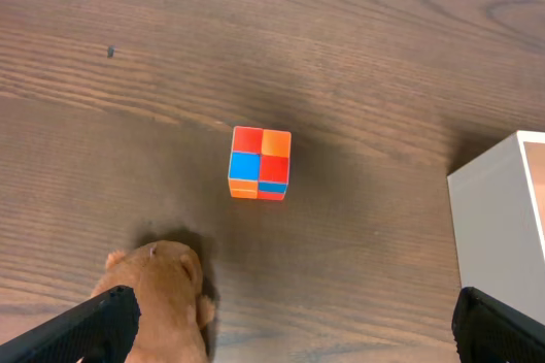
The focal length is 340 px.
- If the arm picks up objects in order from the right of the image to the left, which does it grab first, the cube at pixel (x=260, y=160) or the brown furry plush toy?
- the cube
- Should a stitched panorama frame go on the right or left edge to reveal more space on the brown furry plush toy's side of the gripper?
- left
